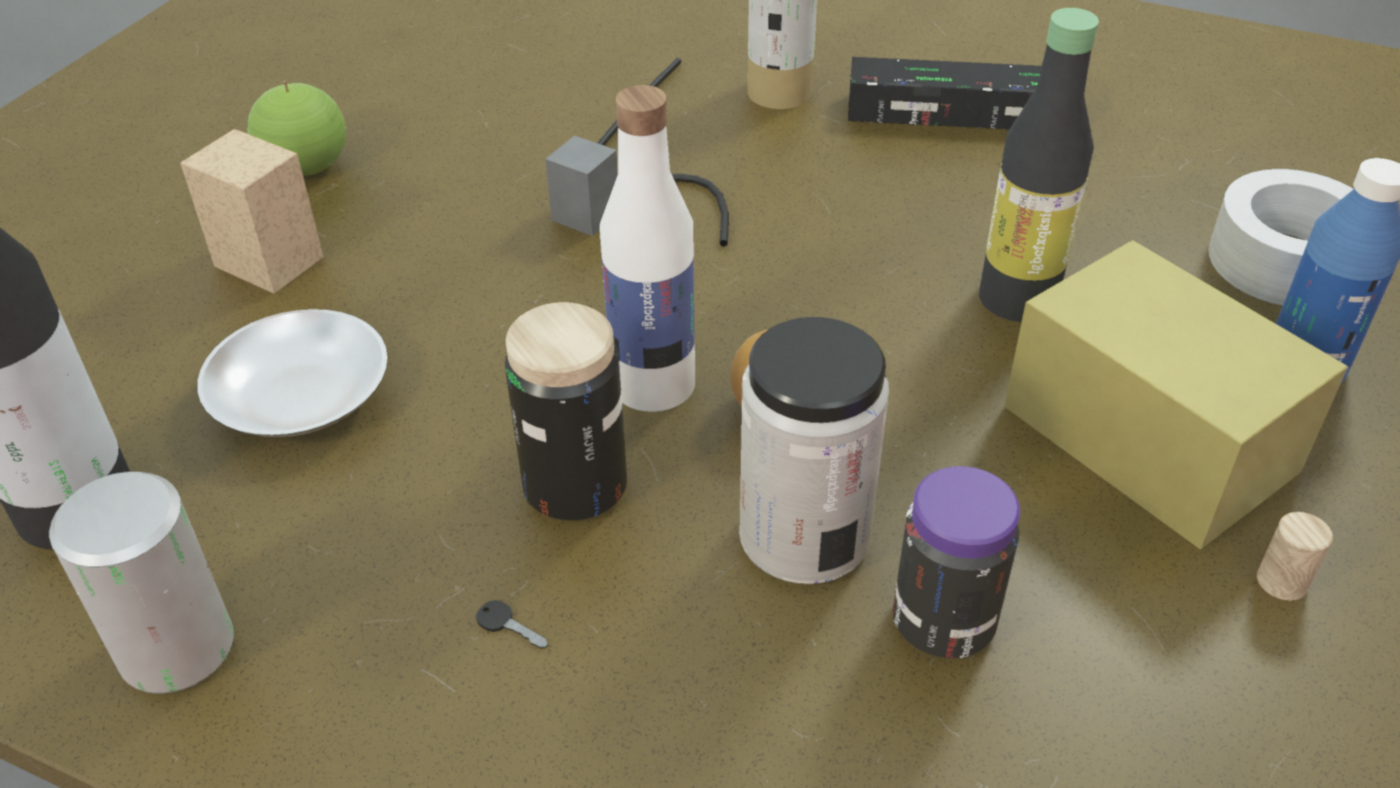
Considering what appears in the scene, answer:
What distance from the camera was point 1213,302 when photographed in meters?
0.856

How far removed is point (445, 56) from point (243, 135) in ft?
1.071

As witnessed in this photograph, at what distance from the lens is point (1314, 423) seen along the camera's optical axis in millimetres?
833

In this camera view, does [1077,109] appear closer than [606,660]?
No

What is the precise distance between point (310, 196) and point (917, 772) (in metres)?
0.705

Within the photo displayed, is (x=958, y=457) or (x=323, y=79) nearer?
(x=958, y=457)

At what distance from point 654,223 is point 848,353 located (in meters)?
0.163

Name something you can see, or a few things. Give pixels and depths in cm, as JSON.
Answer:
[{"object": "box", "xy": [1170, 389], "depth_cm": 79.6}]

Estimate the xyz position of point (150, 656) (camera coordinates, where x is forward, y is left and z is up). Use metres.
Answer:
(0.729, 0.303, -0.145)

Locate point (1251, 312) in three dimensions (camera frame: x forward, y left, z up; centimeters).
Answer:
(84.8, -35.4, 5.2)

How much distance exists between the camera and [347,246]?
3.493 feet

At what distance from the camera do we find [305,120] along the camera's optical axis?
1088 mm

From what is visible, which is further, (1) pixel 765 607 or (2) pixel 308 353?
(2) pixel 308 353

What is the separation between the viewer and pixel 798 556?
788mm

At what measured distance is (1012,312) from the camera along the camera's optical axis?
3.236ft

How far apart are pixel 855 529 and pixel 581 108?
58.6 cm

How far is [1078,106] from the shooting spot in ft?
2.894

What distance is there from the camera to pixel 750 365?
2.402 feet
